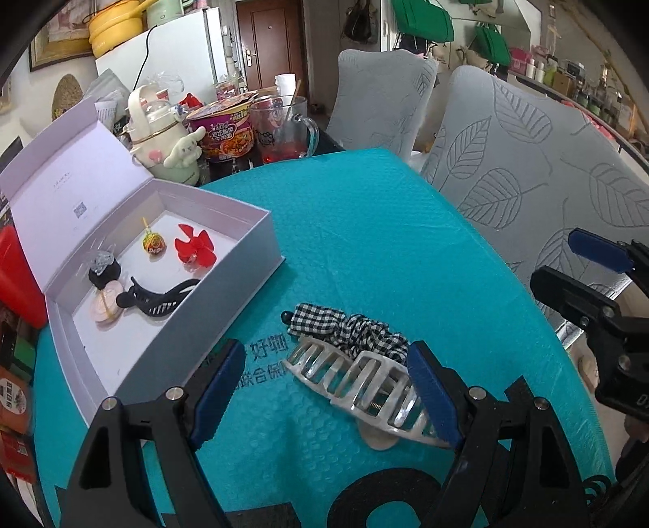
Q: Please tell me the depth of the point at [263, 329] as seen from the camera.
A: Close to 191 mm.
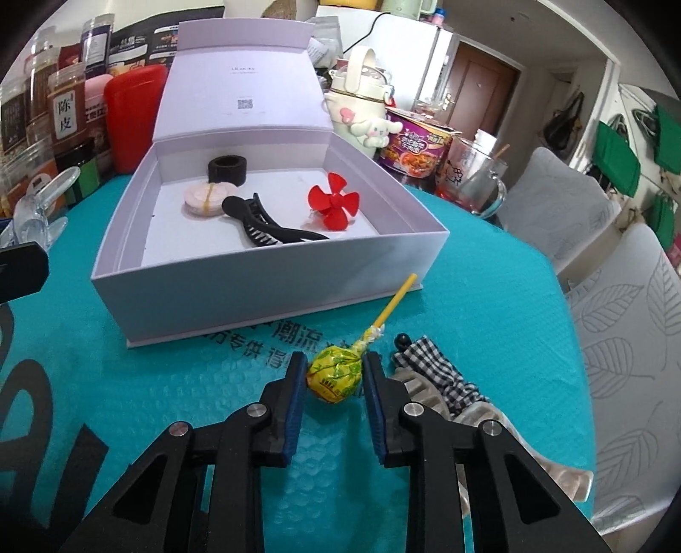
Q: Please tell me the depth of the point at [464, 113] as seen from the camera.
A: Close to 2655 mm.
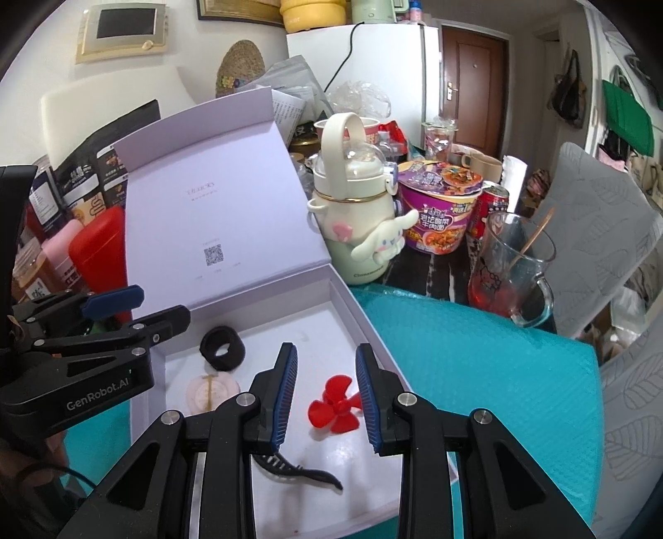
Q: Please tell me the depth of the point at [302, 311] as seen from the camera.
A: Close to 279 mm.
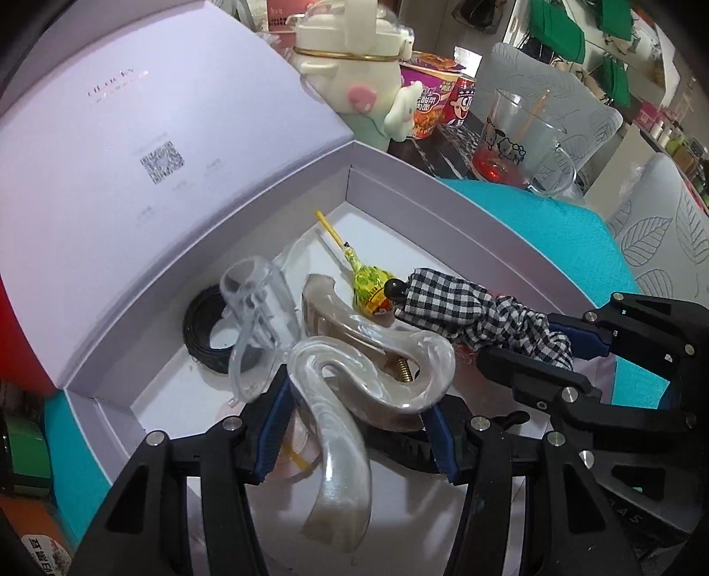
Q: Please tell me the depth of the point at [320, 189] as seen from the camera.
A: Close to 161 mm.
